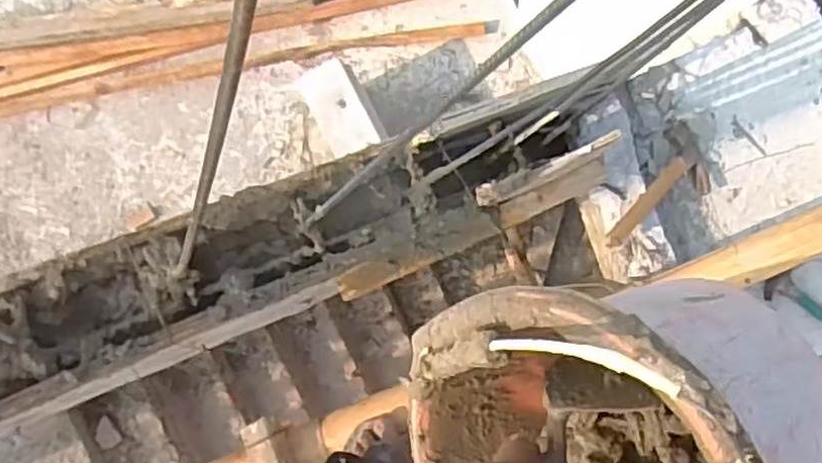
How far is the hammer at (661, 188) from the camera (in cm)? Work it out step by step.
Edge pixels: (683, 120), (612, 246)
True span parallel to the image plane ≈ 24.0 cm
Apparent span = √((683 - 612)² + (246 - 120)²) = 145 px
Focal length ≈ 710 px
Depth = focal length · true span / apparent span = 710 · 24.0 / 145 = 117.5 cm
